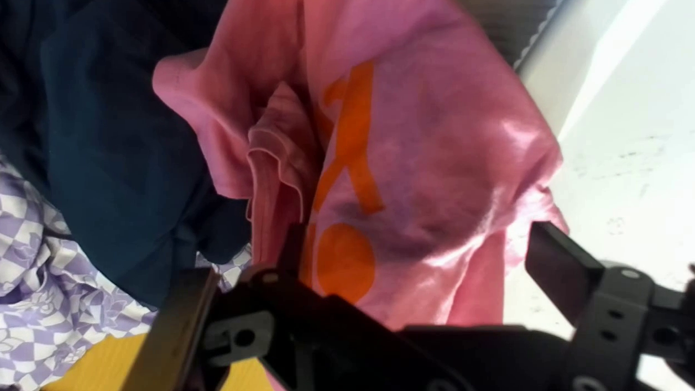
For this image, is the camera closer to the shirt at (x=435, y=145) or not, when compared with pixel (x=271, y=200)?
yep
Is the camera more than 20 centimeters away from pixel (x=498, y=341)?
nope
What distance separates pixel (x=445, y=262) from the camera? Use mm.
roughly 175 millimeters
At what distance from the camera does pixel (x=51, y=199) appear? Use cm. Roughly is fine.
roughly 27 centimeters
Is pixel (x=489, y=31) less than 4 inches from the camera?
nope
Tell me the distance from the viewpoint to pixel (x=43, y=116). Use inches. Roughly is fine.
roughly 10 inches
